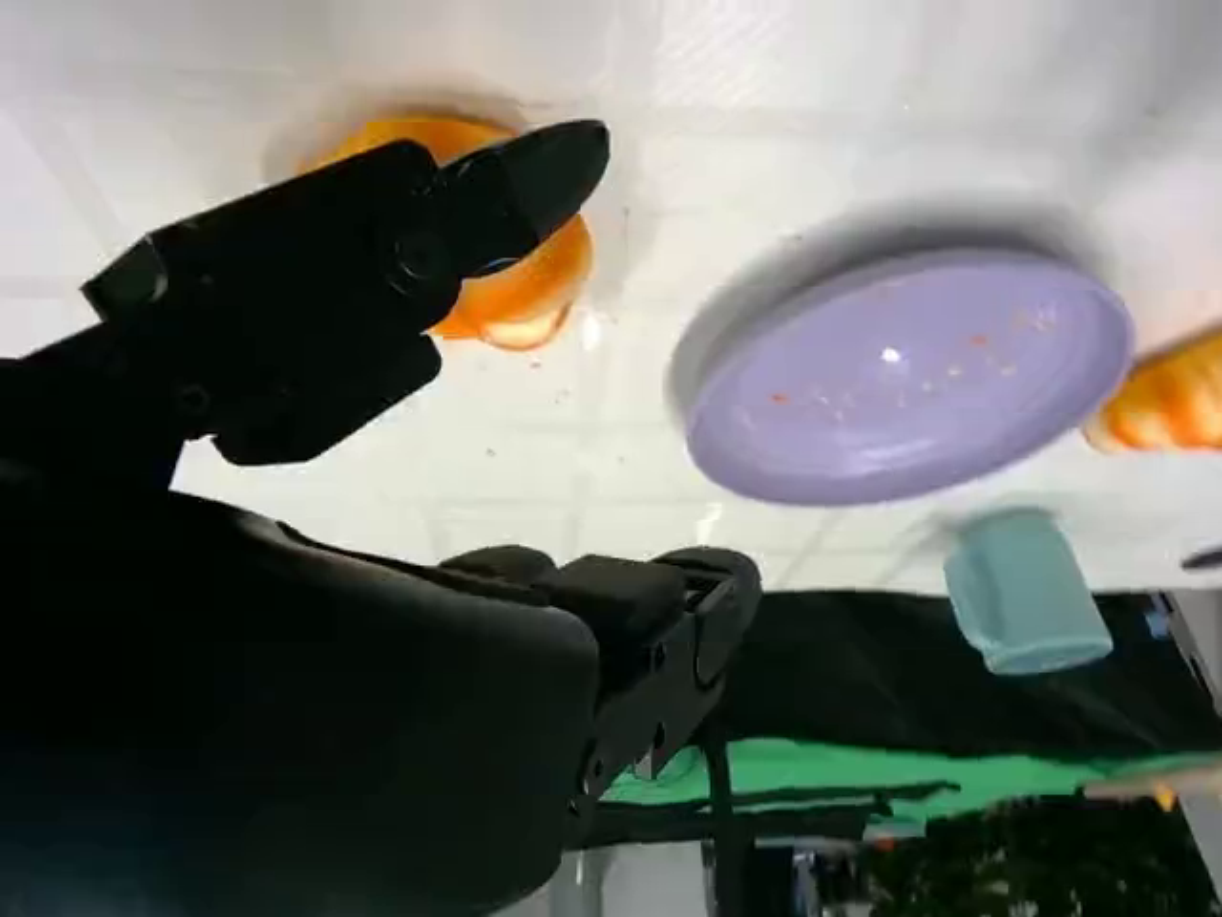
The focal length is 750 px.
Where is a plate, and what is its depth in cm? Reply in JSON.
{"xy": [909, 373], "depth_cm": 35.9}
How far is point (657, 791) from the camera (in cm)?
90.9
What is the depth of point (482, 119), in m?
0.23
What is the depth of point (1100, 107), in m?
0.24
